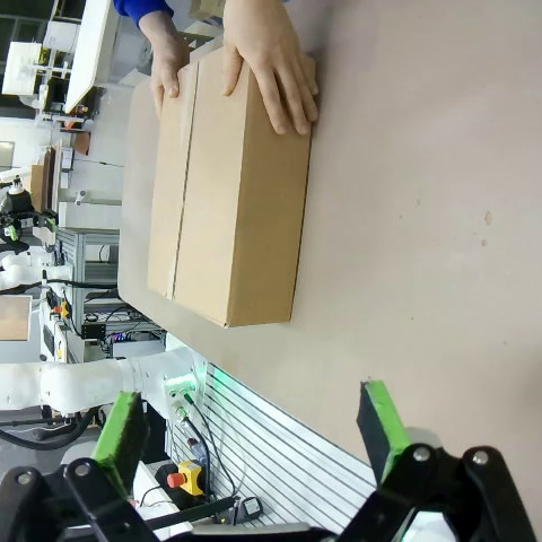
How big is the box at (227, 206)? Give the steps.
Physical span: about 30.8 cm
Edges: (216, 323), (242, 67)
Span in pixels = sqrt((242 - 216)^2 + (323 - 67)^2) = 257 px
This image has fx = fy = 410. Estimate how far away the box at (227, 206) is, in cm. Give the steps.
Depth = focal length * physical span / span in pixels = 410 * 30.8 / 257 = 49.1 cm
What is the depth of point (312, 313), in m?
0.50
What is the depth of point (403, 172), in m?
0.39
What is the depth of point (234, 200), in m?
0.46
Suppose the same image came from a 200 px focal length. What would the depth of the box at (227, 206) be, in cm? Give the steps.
Depth = focal length * physical span / span in pixels = 200 * 30.8 / 257 = 24.0 cm
